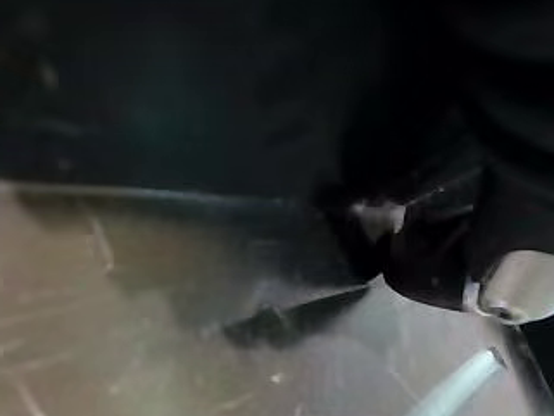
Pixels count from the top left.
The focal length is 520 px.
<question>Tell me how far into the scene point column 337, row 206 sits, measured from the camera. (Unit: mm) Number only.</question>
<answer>118</answer>
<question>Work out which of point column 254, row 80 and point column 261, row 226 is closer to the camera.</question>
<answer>point column 254, row 80</answer>
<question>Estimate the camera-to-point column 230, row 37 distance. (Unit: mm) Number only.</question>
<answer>66</answer>
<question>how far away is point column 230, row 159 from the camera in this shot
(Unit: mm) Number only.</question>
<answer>87</answer>
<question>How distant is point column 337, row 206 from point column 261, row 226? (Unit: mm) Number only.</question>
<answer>24</answer>
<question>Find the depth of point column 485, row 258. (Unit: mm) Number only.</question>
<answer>85</answer>
